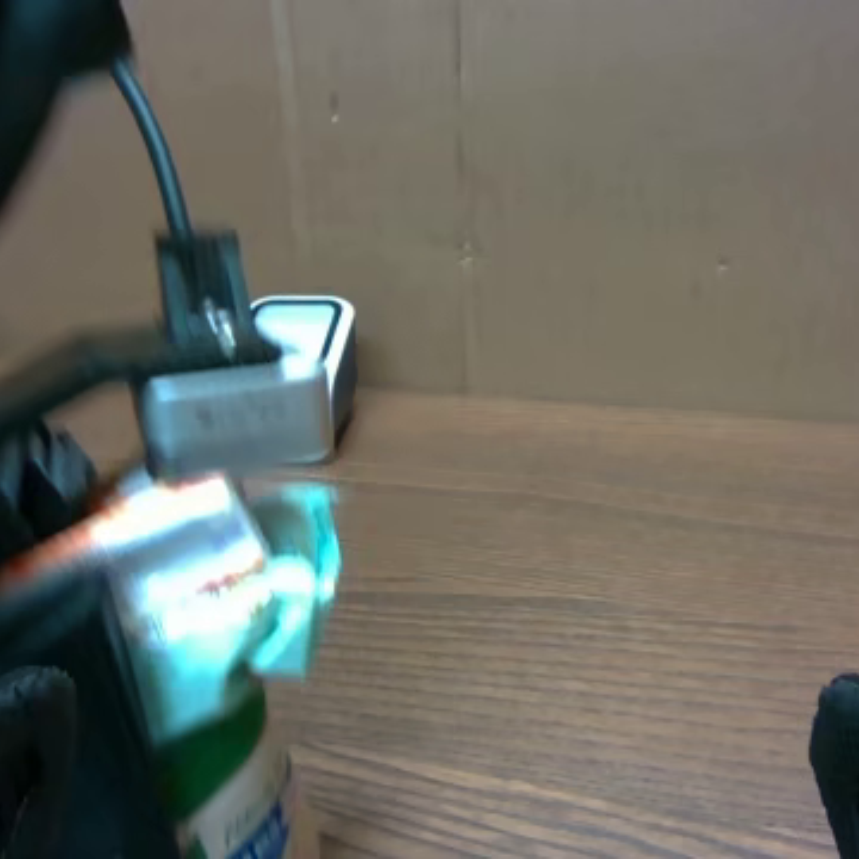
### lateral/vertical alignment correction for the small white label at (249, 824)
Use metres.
left by 0.052; down by 0.107

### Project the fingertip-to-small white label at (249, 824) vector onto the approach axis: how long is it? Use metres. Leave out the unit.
0.067

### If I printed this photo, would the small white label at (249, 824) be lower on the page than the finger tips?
yes

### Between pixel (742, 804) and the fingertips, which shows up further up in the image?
the fingertips

